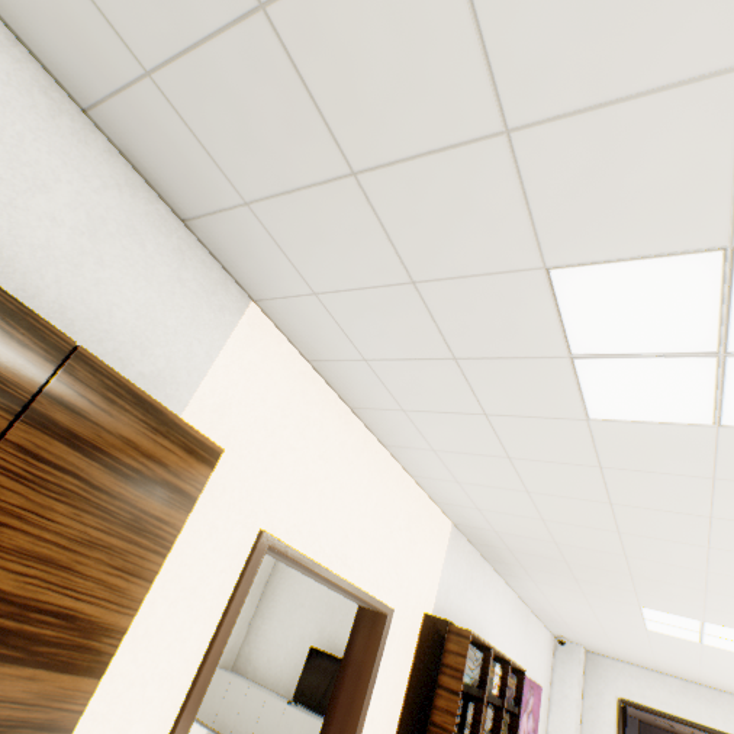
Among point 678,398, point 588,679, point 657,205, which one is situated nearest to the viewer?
point 657,205

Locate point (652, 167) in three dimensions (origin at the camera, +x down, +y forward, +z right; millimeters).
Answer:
(-516, 1154, 735)

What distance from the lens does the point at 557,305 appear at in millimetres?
1660

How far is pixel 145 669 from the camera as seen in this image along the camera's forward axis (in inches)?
74.1

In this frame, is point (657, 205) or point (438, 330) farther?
point (438, 330)

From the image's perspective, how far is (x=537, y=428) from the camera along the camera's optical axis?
7.98 feet

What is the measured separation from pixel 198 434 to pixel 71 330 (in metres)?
0.59

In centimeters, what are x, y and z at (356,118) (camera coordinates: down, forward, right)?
(-73, 131, -3)

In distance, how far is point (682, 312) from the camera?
1504mm

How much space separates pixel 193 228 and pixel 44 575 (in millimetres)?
1365

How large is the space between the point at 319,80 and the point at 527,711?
7.36 m

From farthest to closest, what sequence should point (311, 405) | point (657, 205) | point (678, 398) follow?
point (311, 405)
point (678, 398)
point (657, 205)

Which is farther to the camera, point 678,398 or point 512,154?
point 678,398

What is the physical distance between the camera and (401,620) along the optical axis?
3.54m

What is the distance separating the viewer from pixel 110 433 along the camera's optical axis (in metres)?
1.32

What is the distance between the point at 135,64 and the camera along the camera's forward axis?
140 cm

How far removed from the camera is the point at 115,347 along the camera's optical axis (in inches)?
69.1

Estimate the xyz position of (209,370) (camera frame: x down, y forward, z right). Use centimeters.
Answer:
(1, 211, -71)

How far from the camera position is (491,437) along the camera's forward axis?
2684 mm

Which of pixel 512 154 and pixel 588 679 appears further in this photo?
pixel 588 679

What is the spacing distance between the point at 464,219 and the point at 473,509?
292cm

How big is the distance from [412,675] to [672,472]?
2.48 m

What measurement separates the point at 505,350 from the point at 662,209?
0.85 metres
